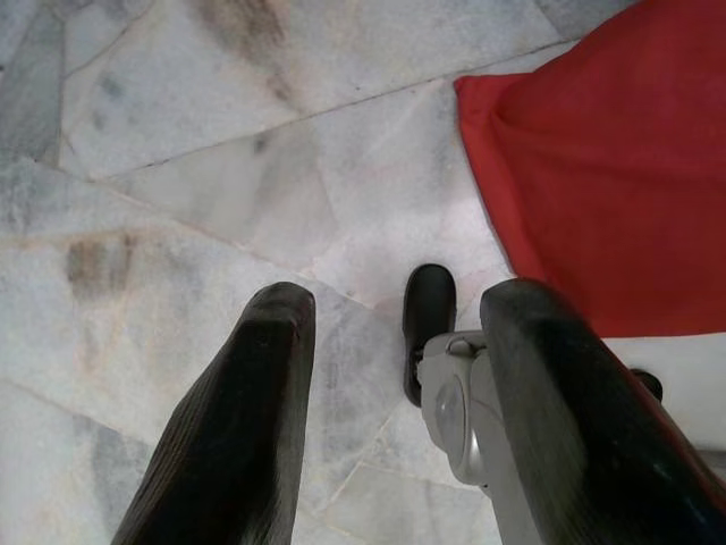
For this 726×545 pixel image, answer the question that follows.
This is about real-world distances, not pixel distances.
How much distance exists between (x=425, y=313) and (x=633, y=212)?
0.255 metres

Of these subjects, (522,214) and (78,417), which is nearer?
(522,214)

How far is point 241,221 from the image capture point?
0.633 m

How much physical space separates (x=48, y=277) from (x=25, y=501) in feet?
1.073

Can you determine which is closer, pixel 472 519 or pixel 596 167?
pixel 596 167

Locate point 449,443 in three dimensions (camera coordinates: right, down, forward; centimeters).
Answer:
(5.7, 11.5, 30.8)

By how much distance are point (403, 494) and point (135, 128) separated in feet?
2.070

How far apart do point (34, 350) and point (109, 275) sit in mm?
155

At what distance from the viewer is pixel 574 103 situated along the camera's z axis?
18.87 inches

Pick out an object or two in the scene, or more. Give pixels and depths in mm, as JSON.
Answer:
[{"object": "red pillow", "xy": [600, 170], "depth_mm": 470}]

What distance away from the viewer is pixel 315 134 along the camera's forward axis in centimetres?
62.4

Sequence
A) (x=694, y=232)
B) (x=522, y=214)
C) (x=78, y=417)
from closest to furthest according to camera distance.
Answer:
(x=694, y=232) < (x=522, y=214) < (x=78, y=417)

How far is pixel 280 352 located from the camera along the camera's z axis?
0.220 feet

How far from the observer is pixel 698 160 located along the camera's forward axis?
39.9 centimetres

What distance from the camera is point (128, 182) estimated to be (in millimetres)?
636

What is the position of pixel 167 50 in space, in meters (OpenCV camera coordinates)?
(-0.266, -0.300, 0.623)

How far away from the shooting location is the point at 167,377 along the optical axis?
2.141ft

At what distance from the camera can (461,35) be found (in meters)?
0.610
